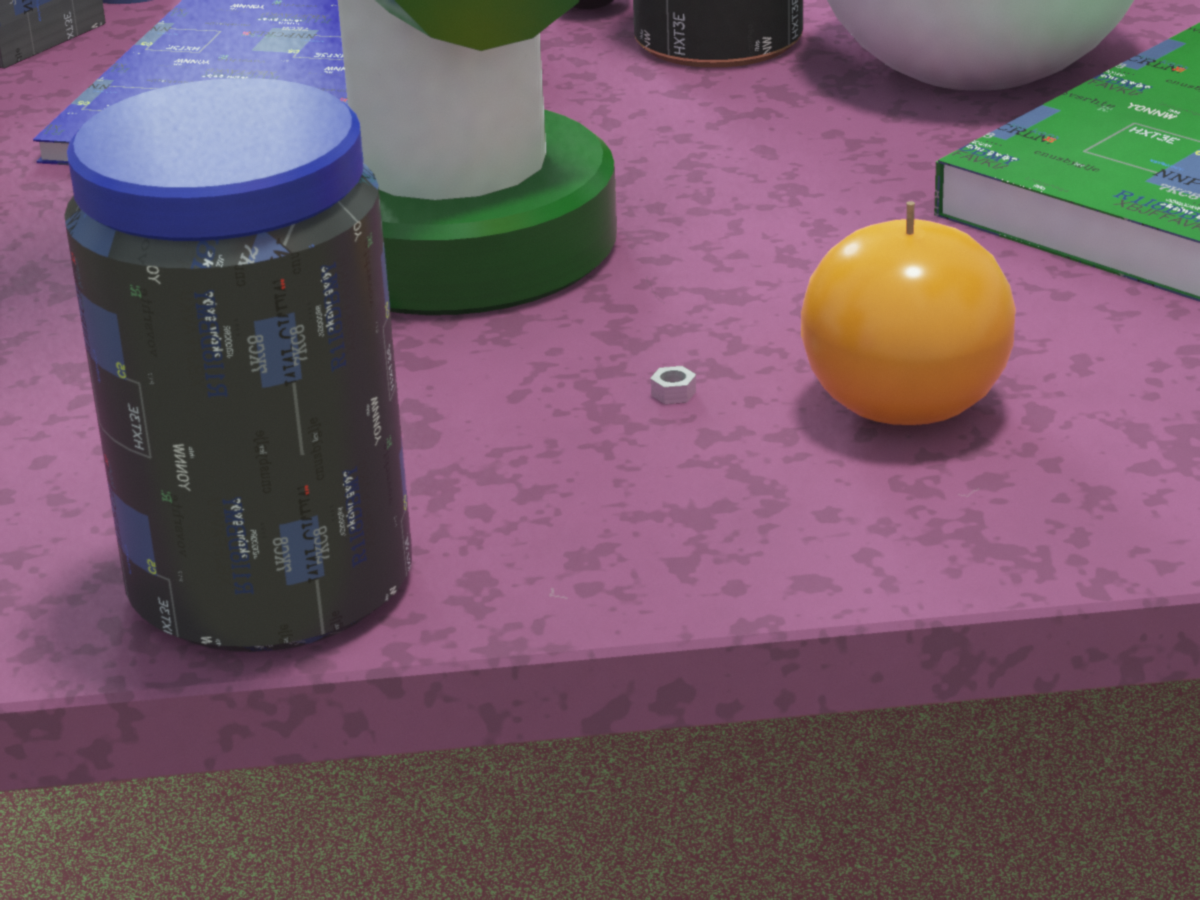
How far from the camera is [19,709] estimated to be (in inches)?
26.67

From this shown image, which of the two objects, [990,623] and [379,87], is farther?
[379,87]

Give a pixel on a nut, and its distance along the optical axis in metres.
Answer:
(673, 385), 0.804 metres

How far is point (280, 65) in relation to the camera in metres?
1.05

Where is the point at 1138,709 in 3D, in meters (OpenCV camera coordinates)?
(0.425, 0.205, 1.956)

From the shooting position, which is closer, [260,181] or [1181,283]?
[260,181]

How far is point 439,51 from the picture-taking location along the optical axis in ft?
2.76

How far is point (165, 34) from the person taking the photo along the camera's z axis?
109.2 cm

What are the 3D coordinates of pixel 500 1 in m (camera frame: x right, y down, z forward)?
(-0.033, -0.149, 0.824)

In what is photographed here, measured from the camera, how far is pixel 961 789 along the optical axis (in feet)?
6.16

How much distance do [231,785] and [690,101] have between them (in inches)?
40.52

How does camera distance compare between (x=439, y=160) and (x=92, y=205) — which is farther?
(x=439, y=160)

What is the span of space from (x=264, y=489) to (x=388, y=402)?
1.76 inches

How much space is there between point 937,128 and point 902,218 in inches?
3.40

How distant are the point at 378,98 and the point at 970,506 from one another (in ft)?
0.85

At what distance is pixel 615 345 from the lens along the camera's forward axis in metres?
0.84

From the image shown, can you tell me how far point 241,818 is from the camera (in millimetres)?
1883

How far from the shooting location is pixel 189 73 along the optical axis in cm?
105.0
